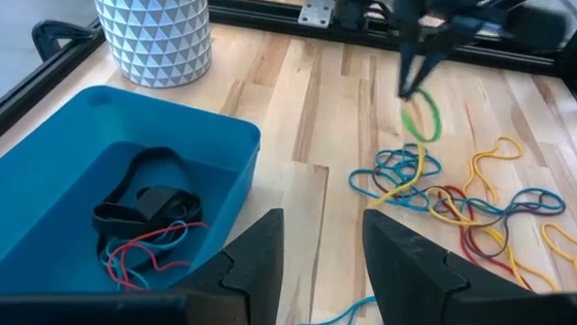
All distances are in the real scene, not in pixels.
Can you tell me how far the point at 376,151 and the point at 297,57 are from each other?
21.5 centimetres

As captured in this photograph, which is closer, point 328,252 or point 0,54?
point 328,252

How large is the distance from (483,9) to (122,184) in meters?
0.353

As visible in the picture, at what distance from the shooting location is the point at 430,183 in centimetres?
36.6

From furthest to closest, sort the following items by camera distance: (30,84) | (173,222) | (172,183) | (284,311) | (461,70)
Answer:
(461,70) > (30,84) > (172,183) > (173,222) > (284,311)

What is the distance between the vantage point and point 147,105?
1.094 feet

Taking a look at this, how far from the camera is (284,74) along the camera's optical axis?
1.590 ft

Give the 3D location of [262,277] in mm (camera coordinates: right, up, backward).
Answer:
(-5, -23, -67)

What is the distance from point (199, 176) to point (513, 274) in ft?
1.035

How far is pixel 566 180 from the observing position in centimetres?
38.3

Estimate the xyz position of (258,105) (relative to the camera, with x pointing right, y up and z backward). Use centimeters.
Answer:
(-3.9, 7.3, -43.4)

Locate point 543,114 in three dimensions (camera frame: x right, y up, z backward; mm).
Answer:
(365, 69, -467)

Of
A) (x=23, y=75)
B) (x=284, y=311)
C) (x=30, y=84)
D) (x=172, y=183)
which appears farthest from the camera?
(x=23, y=75)

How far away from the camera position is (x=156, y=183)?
1.110 feet

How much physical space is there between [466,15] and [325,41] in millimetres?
314

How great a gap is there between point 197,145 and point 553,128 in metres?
0.469

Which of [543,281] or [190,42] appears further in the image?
[190,42]

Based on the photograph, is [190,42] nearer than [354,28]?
Yes

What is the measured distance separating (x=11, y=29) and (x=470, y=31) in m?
2.708

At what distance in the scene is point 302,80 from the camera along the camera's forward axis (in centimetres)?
47.8

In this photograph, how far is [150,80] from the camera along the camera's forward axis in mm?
431

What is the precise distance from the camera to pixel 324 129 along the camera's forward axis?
41.3cm

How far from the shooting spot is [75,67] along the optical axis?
458 millimetres
